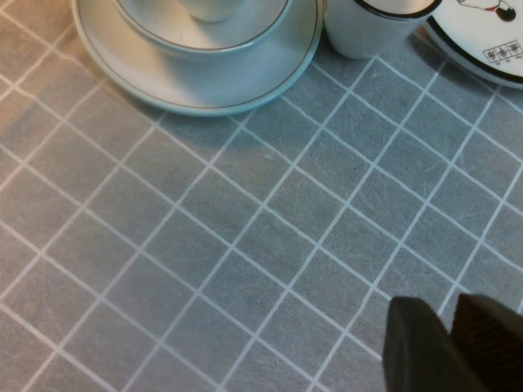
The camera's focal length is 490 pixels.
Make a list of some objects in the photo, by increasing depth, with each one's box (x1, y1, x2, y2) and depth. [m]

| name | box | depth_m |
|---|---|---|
| white bowl | [112, 0, 293, 61] | 0.335 |
| white plate | [72, 0, 323, 116] | 0.361 |

